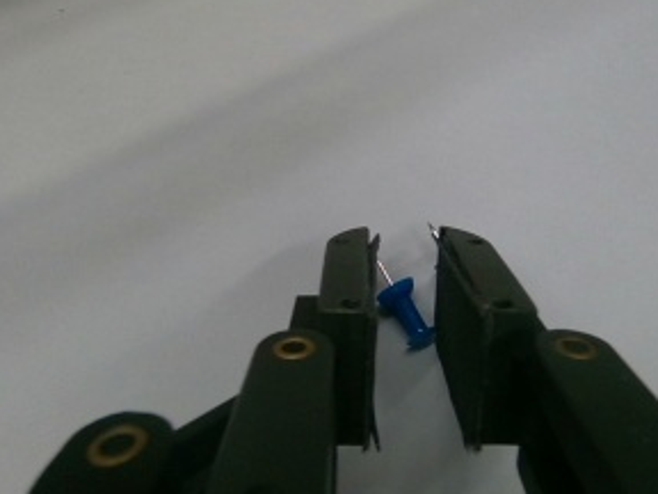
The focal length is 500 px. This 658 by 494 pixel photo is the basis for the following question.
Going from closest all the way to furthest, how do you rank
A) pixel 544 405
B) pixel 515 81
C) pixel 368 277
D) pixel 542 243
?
1. pixel 544 405
2. pixel 368 277
3. pixel 542 243
4. pixel 515 81

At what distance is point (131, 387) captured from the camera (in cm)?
10.5

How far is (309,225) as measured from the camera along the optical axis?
122mm

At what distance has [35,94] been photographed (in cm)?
14.6

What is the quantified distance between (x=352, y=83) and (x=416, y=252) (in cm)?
5.8

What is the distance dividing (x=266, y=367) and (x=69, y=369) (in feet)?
0.209

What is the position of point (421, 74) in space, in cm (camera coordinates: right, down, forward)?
(2.8, -5.1, 14.6)

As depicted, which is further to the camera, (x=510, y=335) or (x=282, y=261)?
(x=282, y=261)

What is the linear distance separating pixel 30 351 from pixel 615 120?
159 mm

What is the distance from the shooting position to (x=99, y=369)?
0.107m

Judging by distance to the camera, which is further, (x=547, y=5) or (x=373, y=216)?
(x=547, y=5)

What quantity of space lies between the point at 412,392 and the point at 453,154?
64mm

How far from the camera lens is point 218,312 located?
0.368 feet

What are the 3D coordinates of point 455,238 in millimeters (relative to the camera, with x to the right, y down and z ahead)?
(24, -1, 91)

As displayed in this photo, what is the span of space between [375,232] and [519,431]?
0.198ft

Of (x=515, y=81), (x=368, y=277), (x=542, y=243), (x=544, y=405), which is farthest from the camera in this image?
(x=515, y=81)

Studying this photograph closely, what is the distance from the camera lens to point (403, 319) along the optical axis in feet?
0.324

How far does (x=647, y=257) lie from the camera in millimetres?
115

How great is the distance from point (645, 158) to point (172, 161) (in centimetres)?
12.7

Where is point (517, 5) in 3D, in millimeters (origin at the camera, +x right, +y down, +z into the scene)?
(63, -80, 160)

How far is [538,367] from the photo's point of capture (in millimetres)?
64

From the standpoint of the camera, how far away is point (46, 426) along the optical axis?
102mm

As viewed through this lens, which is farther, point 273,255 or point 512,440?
point 273,255
